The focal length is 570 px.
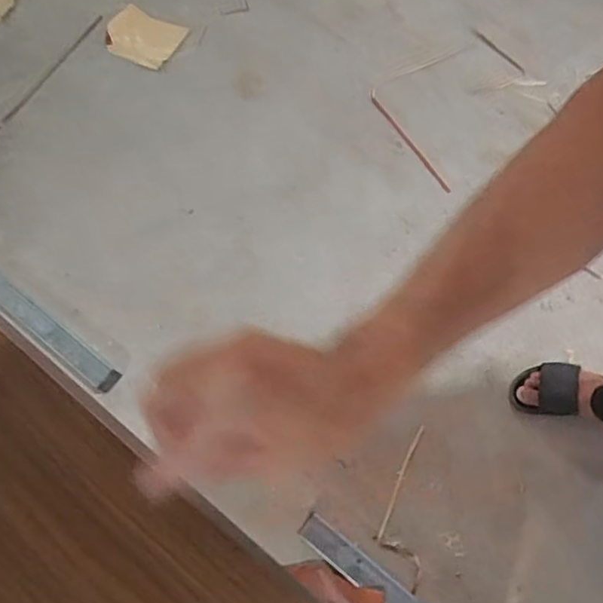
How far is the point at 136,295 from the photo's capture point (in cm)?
134.1

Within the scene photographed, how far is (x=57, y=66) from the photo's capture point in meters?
1.509

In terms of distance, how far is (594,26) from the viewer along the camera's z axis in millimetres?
1667

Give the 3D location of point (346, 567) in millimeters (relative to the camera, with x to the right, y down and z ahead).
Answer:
(84, 492, 1063)

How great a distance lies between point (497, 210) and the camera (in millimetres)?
330

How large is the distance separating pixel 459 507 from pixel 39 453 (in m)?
0.941

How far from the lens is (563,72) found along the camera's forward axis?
1599mm

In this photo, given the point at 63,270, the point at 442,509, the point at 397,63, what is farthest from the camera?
the point at 397,63

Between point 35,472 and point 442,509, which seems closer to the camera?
point 35,472

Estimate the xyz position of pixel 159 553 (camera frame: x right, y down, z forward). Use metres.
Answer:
(-0.080, 0.143, 0.329)

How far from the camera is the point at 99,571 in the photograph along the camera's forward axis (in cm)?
33.1

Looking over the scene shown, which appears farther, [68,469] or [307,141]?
[307,141]

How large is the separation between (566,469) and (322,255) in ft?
2.305

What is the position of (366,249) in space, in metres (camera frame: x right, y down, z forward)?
(0.157, -0.126, 1.368)

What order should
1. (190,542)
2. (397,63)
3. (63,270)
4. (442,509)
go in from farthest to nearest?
(397,63), (63,270), (442,509), (190,542)

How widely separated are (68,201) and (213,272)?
39.5 cm

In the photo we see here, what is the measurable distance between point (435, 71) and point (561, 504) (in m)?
1.094

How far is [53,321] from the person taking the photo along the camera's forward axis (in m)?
1.258

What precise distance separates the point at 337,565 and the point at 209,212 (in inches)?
32.26

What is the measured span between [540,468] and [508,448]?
71 millimetres

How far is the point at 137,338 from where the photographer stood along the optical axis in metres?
1.294

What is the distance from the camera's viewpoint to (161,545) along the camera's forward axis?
1.085 feet

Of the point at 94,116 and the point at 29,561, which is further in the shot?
the point at 94,116
